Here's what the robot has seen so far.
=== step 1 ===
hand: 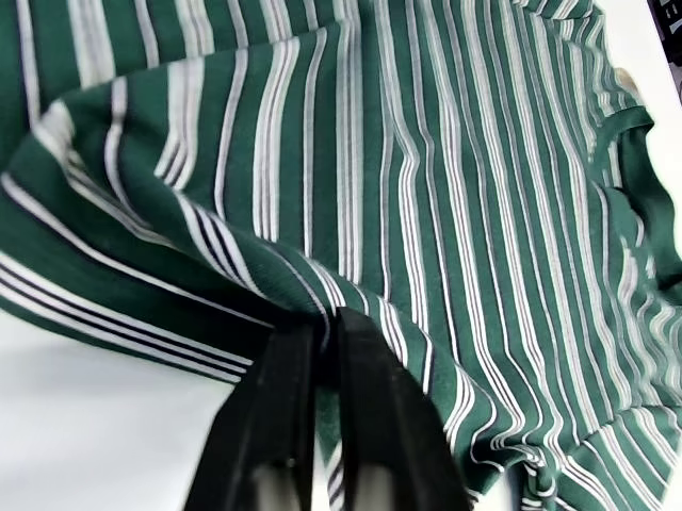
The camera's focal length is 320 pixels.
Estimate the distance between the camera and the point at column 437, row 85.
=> 181 mm
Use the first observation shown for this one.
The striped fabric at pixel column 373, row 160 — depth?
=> 149 mm
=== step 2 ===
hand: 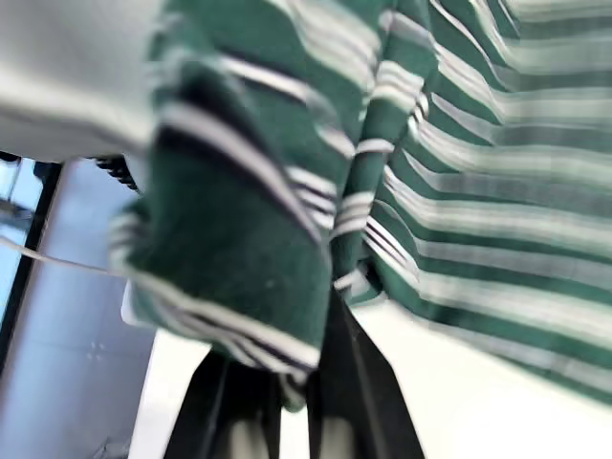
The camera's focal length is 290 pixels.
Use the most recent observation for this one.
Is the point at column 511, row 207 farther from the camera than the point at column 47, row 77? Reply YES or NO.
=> YES
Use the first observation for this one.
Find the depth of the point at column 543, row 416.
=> 180 mm
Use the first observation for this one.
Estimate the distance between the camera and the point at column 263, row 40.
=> 133 mm
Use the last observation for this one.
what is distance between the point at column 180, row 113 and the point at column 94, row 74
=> 39 mm
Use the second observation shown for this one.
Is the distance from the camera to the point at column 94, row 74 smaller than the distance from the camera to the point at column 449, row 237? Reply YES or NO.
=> YES
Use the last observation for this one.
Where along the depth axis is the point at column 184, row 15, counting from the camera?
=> 61 mm
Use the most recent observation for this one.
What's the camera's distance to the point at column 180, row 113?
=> 63 mm
